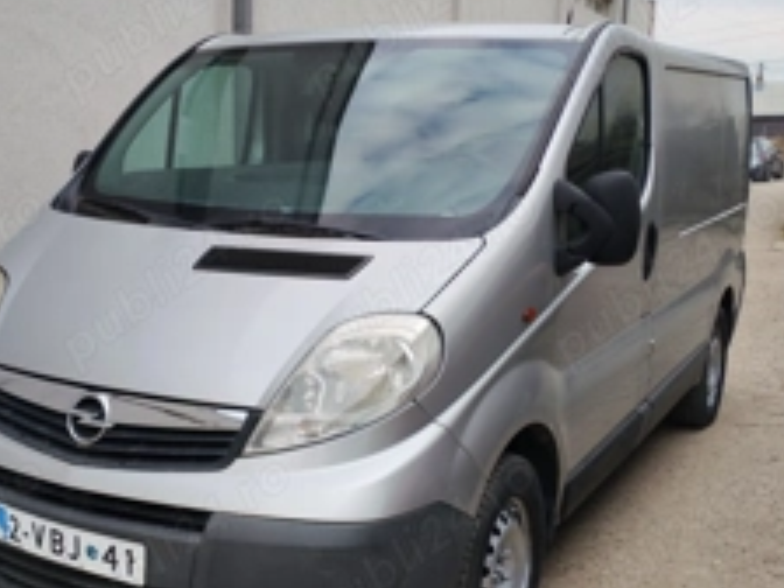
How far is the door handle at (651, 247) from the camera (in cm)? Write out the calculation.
Edges: (653, 222), (646, 280)
Actual size ~ 21.3 cm
Apparent size = sqrt((653 - 646)**2 + (280 - 222)**2) = 58 px
Focal length ~ 1090 px
Depth = focal length * actual size / apparent size = 1090 * 21.3 / 58 = 400.3 cm
